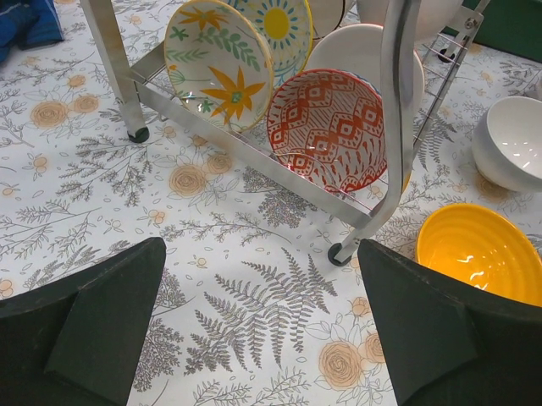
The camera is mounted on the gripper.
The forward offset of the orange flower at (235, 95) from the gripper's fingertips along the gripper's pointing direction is 23.7 cm.
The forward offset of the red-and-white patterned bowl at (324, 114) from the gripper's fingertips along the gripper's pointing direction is 18.8 cm.
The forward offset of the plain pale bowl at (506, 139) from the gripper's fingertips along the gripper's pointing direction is 25.8 cm.
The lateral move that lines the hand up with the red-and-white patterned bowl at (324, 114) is 5.8 cm to the right.
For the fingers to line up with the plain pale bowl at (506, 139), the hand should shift 31.3 cm to the right.
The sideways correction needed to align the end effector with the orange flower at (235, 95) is 3.1 cm to the left.
